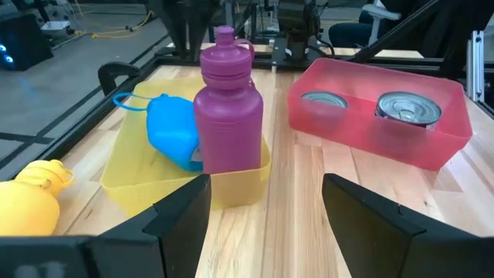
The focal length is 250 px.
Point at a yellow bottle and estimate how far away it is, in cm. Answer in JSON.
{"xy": [29, 208], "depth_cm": 25.4}
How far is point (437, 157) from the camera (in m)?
0.34
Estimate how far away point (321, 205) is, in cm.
31.6
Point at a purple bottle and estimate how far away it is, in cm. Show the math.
Position in the image: (228, 100)
Edge pixels: (219, 27), (235, 171)
Span in pixels = √((235 - 219)² + (171 - 27)²) = 145 px
Actual span ≈ 14.3 cm
Depth = focal length × actual span / span in pixels = 250 × 14.3 / 145 = 24.7 cm
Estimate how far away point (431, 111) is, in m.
0.36
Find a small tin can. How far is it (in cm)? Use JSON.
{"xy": [402, 106], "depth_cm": 37.2}
